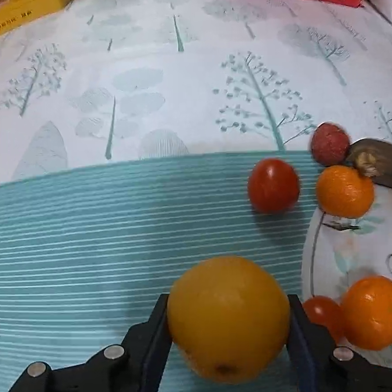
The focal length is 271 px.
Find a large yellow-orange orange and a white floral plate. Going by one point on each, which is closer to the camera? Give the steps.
Large yellow-orange orange: at (228, 318), depth ≈ 8.7 cm
White floral plate: at (380, 238), depth ≈ 17.8 cm
Comparison: 8.7 < 17.8
Closer: large yellow-orange orange
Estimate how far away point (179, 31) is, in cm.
23.4
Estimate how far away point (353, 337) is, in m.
0.133
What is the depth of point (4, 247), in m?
0.146
